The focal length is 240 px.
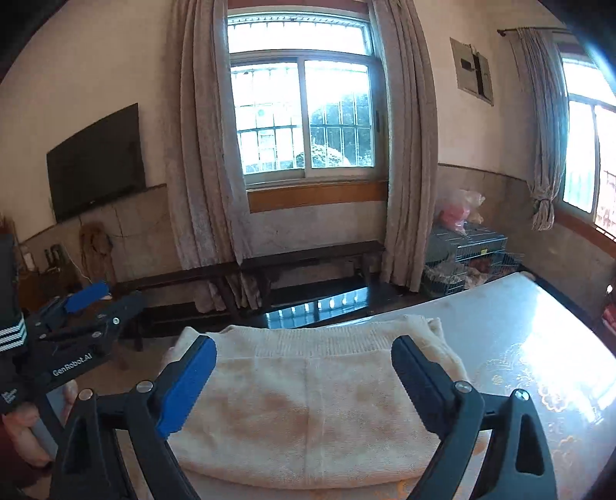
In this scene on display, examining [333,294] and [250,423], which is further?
[333,294]

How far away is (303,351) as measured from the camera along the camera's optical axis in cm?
31.3

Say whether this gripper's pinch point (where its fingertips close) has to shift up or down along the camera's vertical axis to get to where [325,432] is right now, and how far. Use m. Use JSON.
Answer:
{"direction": "down", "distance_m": 0.141}

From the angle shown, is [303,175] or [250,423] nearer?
[250,423]

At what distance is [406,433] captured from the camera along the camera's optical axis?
19.6 centimetres

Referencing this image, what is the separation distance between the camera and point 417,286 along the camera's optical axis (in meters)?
1.64

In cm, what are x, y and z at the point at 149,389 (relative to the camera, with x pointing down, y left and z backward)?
(4.5, 5.7, -6.6)

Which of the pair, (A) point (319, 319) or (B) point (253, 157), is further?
(B) point (253, 157)

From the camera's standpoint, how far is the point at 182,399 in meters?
0.07

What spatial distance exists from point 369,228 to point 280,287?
756mm

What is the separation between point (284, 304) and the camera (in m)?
1.59

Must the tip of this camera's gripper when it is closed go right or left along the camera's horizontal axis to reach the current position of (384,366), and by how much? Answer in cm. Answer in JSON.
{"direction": "right", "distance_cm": 10.5}

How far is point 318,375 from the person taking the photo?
0.27 m

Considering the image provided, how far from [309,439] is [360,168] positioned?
1.66 meters

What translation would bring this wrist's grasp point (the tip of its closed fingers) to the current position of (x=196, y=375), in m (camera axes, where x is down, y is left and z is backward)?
(0.012, 0.049, 0.039)

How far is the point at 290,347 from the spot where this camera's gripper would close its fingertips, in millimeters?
208

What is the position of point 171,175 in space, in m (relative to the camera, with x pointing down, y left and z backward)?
(-0.517, 0.731, -1.091)

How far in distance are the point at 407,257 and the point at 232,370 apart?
1.58m

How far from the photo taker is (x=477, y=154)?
1559mm

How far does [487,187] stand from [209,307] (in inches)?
107.53

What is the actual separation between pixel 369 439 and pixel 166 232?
149.1 cm

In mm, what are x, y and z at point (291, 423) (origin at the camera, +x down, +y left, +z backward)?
(170, 13, -219)

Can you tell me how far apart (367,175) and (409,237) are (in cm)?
53.3

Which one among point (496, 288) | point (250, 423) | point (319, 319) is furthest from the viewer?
point (319, 319)

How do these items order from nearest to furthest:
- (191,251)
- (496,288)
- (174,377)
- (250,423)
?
1. (174,377)
2. (250,423)
3. (496,288)
4. (191,251)

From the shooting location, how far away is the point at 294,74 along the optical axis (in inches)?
46.29

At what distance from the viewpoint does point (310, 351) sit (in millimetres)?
312
